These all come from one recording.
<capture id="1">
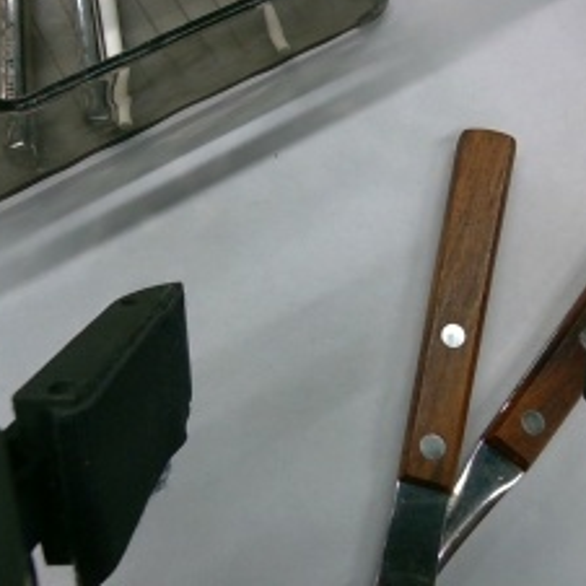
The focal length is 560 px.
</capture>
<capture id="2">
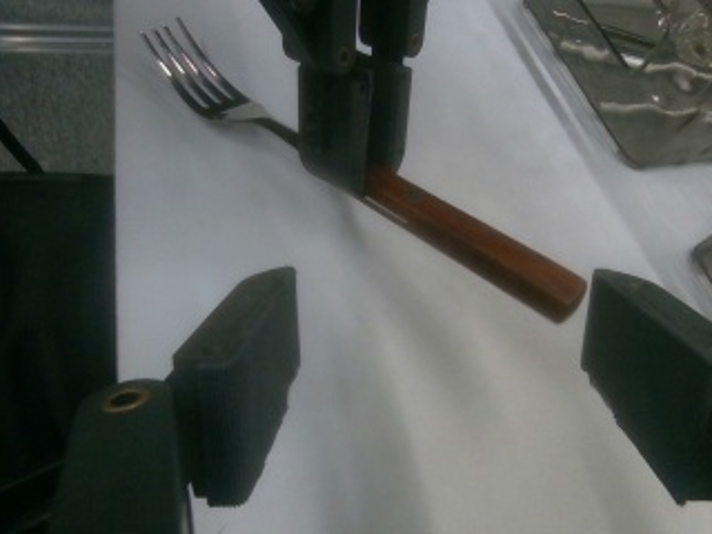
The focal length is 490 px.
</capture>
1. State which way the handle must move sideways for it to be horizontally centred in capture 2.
left
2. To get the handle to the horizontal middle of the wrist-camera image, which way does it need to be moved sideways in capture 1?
left
